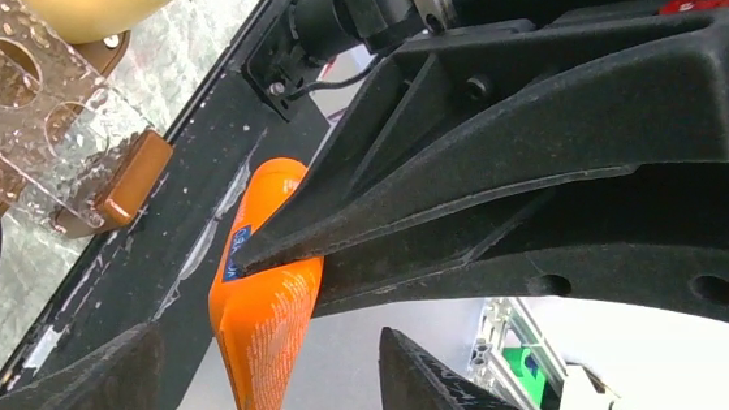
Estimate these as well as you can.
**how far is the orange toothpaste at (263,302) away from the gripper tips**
Something like 27 millimeters.

